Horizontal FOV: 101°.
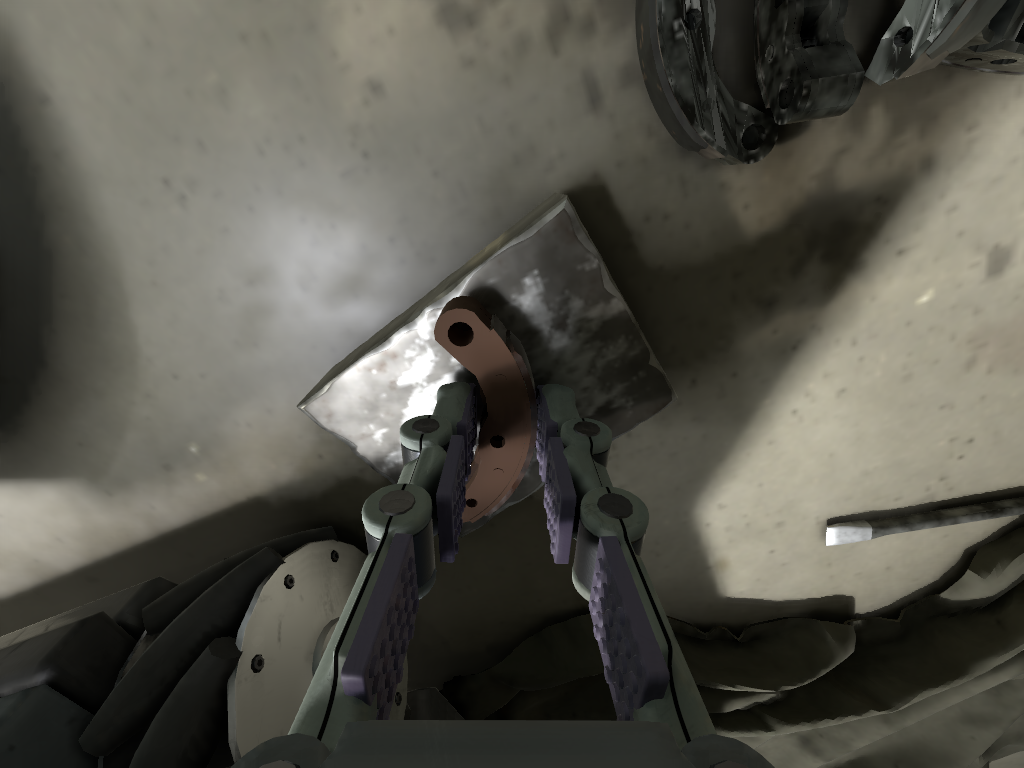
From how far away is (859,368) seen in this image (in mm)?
199

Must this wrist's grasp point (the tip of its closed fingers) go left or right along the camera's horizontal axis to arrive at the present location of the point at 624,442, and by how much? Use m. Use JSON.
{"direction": "right", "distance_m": 0.059}

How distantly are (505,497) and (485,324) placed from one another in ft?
0.223

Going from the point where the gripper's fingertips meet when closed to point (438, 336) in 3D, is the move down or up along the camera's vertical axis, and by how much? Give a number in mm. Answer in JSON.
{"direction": "up", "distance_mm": 32}

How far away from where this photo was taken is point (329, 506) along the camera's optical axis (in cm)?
23.1

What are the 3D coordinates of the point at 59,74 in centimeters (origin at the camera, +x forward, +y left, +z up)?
(14.7, 15.7, 10.7)

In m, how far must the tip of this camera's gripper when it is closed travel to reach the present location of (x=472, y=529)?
0.069

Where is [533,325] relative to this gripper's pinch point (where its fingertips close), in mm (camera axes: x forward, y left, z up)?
(7, -9, 38)

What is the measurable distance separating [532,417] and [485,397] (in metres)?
0.017

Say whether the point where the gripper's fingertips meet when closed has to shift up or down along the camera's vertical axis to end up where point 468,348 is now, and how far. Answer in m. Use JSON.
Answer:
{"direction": "up", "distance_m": 0.029}

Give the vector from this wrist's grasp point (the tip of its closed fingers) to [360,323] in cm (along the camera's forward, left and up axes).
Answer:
(4.8, 6.5, 4.4)

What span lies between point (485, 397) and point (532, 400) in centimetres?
1.6

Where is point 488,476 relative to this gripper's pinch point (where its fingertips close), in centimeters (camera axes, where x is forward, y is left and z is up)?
(1.5, 0.7, -1.6)

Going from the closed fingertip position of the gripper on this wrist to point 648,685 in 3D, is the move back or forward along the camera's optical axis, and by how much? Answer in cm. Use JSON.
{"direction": "back", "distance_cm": 7.6}

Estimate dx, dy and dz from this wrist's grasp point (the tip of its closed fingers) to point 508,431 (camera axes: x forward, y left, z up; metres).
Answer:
(0.007, -0.001, 0.001)

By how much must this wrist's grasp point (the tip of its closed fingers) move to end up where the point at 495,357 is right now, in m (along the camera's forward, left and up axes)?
(-0.005, 0.003, 0.026)

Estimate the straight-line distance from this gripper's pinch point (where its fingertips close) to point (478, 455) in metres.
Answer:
0.021

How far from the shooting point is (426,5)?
14.0 cm

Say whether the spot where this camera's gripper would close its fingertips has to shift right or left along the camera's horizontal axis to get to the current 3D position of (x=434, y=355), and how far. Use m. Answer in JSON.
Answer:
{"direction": "left", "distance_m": 0.026}

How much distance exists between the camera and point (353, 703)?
6.3cm
